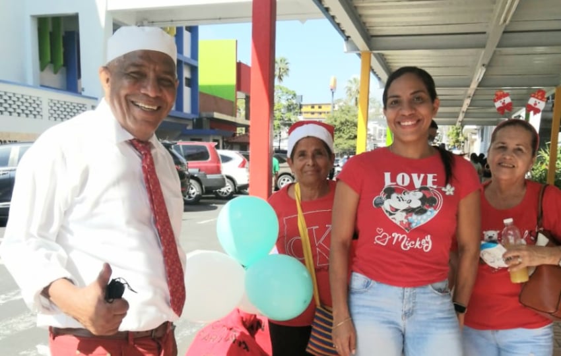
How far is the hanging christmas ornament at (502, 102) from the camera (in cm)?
627.3
